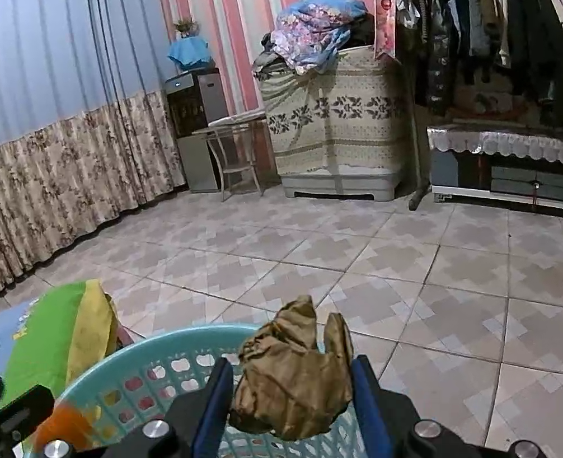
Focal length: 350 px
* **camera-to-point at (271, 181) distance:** 262cm
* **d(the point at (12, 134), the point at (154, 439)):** 270cm
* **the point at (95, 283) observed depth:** 48cm
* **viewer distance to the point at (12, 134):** 184cm
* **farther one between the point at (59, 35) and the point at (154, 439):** the point at (59, 35)
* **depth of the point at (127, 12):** 238cm
